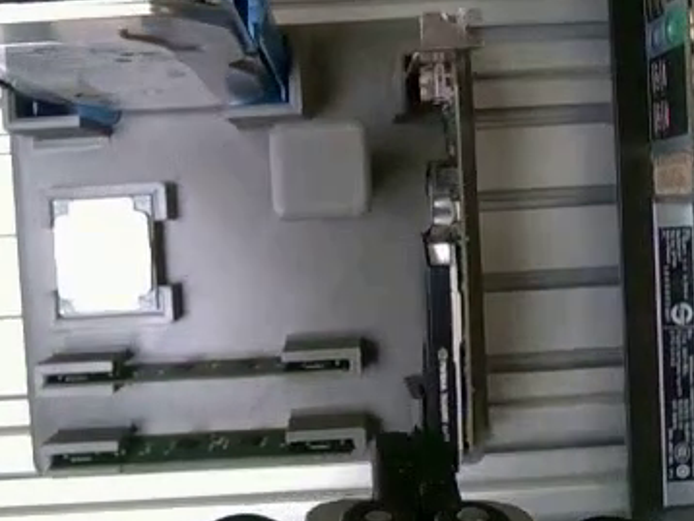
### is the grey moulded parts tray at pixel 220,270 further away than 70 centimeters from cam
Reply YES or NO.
NO

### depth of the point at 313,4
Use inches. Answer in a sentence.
The point at 313,4 has a depth from the camera of 14.1 inches.

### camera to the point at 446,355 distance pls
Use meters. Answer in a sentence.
The point at 446,355 lies at roughly 0.286 meters from the camera.

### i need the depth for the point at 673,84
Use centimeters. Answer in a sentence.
The camera sees the point at 673,84 at a depth of 31.8 centimeters.

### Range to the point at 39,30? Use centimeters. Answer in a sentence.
The camera sees the point at 39,30 at a depth of 22.0 centimeters.

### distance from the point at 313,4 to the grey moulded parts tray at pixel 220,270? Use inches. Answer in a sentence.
The straight-line distance between the point at 313,4 and the grey moulded parts tray at pixel 220,270 is 5.2 inches.

